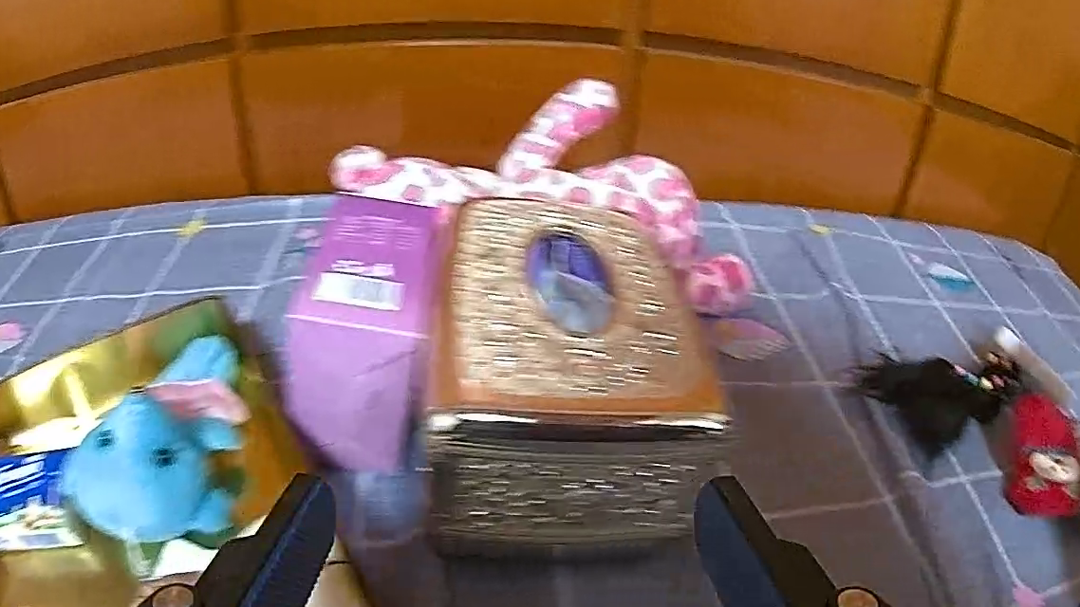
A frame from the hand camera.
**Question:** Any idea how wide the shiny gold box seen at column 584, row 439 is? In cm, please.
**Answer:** About 11.4cm

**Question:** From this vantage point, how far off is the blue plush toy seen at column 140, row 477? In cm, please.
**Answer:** About 22.1cm

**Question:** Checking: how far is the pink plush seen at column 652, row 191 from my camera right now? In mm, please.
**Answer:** About 350mm

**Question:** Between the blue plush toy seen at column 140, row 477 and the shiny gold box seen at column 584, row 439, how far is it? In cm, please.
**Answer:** About 19.7cm

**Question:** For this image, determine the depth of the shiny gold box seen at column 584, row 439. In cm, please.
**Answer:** About 20.7cm

